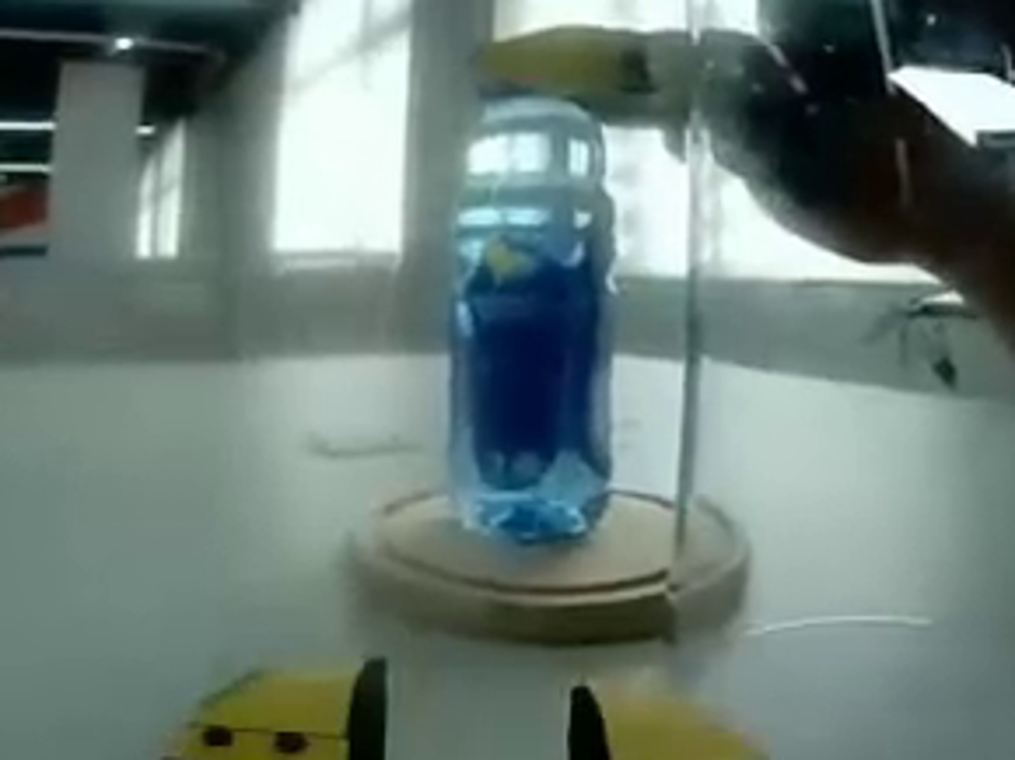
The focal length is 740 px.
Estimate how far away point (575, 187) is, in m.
0.292
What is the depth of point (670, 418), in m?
0.748
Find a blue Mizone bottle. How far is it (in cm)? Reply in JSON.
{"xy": [533, 295], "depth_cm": 29.1}
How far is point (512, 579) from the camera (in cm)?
27.4
